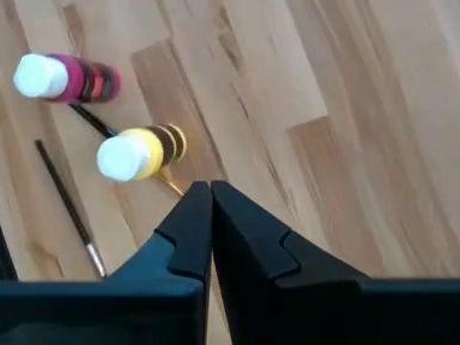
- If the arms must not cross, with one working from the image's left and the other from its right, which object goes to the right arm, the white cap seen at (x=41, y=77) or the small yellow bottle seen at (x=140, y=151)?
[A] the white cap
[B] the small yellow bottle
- B
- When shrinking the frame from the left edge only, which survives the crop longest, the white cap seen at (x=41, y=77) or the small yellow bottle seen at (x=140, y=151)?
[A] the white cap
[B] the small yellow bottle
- B
